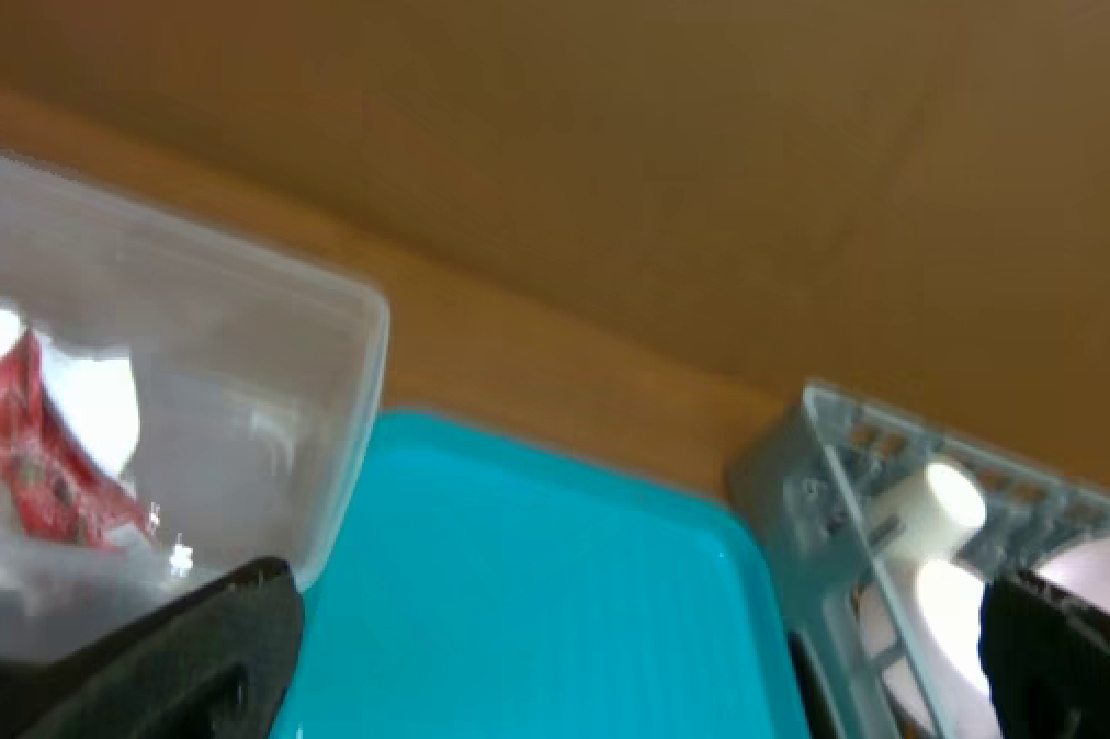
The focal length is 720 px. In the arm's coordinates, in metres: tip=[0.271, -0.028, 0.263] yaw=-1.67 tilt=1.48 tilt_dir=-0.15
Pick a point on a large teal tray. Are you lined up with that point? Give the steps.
Large teal tray: pixel (542, 606)
Spot straight below the gripper: below the picture
Gap right in the picture ≈ 0.082 m
Gap up in the picture ≈ 0.205 m
Picture right, in the arm's axes = (cos(yaw), sin(yaw)) = (cos(-1.67), sin(-1.67)) = (-0.099, -0.995)
Picture up, in the arm's axes = (-sin(yaw), cos(yaw)) = (0.995, -0.099)
Move = gap right · picture right + gap up · picture up = 0.082 · (-0.099, -0.995) + 0.205 · (0.995, -0.099) = (0.196, -0.102) m
Target = tip + move = (0.271, -0.028) + (0.196, -0.102) = (0.467, -0.130) m
Distance to move = √(0.196² + (-0.102)²) = 0.221 m
Lined up (within 0.02 m)? 0.221 ≥ 0.02, so no
